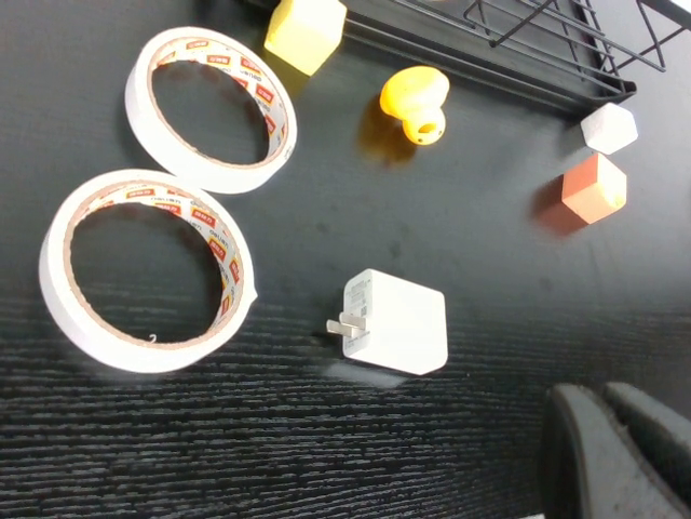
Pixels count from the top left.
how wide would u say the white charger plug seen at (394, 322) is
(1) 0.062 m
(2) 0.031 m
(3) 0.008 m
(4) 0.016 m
1
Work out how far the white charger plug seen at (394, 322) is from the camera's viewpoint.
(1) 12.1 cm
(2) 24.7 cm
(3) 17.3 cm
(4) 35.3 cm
4
